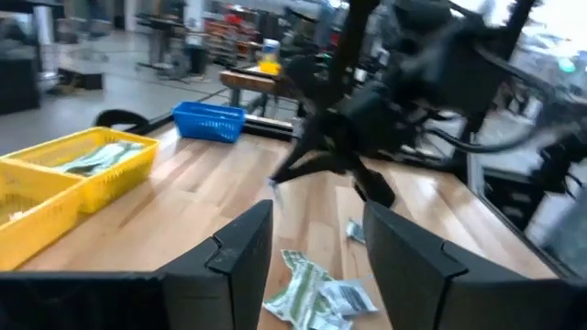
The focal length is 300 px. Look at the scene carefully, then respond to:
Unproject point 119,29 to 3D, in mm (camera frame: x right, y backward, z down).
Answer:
(-2484, -4170, -1966)

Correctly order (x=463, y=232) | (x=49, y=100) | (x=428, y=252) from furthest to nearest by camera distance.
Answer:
(x=49, y=100) → (x=463, y=232) → (x=428, y=252)

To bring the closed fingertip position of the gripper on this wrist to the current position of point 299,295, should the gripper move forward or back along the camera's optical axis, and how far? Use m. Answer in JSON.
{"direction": "forward", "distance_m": 0.191}

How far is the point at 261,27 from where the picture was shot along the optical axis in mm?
3467

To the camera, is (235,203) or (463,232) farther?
(463,232)

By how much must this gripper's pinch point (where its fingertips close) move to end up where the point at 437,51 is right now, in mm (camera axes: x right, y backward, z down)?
(108, -135, -116)

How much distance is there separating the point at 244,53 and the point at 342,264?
12.371 feet

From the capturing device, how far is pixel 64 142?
1.372 feet

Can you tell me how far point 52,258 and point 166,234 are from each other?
10.9 centimetres

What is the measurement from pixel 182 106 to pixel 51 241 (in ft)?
1.472

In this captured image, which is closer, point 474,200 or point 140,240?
point 140,240

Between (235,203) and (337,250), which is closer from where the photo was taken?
(337,250)

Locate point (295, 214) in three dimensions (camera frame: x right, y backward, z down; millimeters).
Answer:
(1, -453, 69)

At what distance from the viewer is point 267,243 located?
0.288 ft

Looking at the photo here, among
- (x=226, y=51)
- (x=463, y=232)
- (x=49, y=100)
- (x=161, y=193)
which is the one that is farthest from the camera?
(x=226, y=51)

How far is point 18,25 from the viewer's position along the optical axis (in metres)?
2.991

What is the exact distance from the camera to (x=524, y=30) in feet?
2.001

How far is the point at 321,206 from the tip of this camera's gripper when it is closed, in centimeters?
38.2

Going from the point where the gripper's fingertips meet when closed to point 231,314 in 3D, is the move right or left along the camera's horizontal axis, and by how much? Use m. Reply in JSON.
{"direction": "left", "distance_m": 0.023}

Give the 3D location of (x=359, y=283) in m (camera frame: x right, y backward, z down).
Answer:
(0.072, -0.336, 0.130)

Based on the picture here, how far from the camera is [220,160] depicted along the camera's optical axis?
1.929 ft

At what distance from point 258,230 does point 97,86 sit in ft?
14.985

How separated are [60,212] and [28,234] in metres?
0.037

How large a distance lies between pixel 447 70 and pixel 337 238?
0.841ft

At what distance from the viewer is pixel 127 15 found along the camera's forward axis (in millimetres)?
4082

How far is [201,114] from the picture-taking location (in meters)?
0.712

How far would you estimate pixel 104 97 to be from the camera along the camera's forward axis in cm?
331.0
